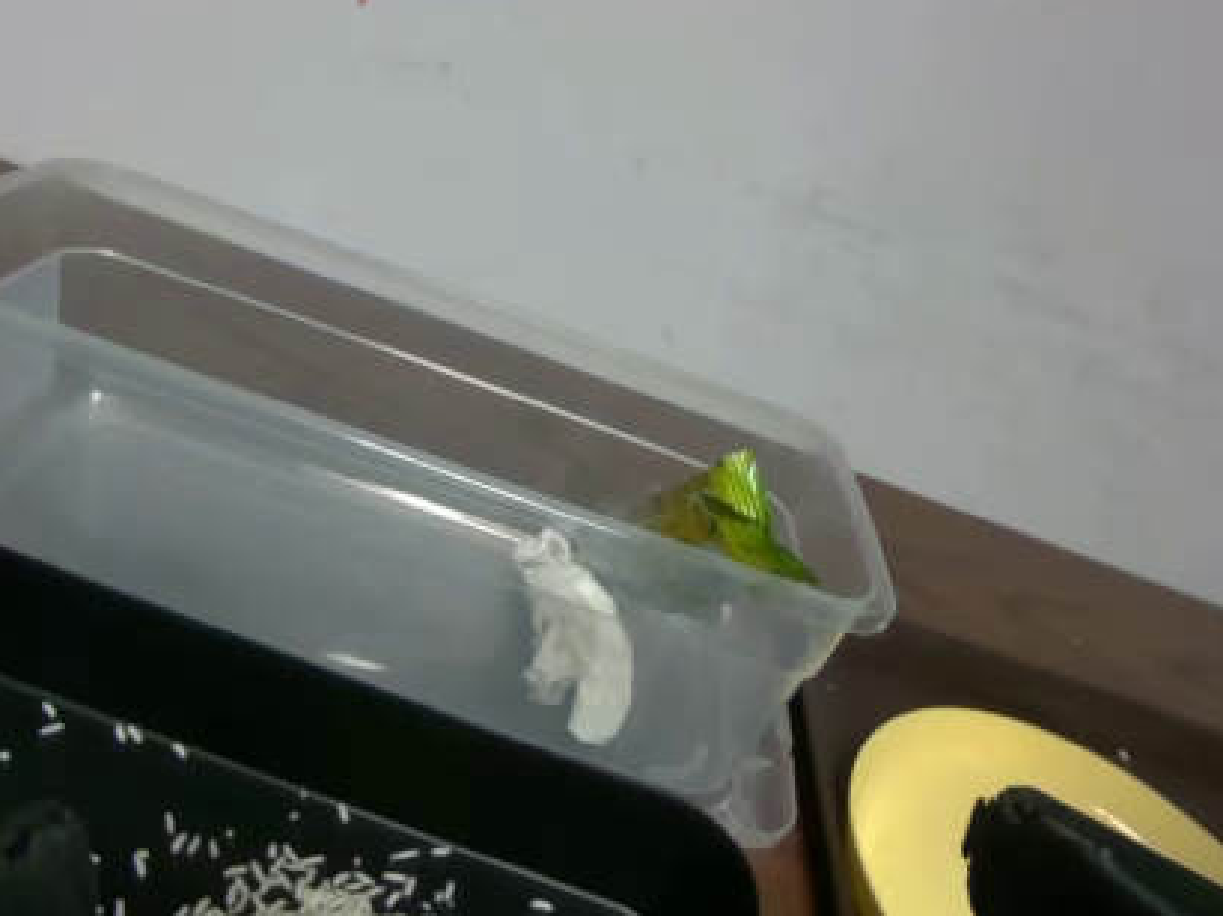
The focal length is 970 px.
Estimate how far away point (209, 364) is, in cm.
39.5
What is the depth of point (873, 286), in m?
0.559
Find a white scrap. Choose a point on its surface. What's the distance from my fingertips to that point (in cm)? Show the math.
Where the fingertips would meet: at (517, 847), depth ≈ 9.5 cm
White scrap: at (581, 655), depth ≈ 29.9 cm
Ahead = object depth − fingertip depth = 29.9 − 9.5 = 20.4 cm
Right of the fingertips ≈ 1.8 cm
Down from the fingertips ≈ 1.3 cm
Distance = √(ahead² + right² + down²) = √(20.4² + 1.8² + 1.3²) = 20.5 cm
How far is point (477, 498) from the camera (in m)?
0.268
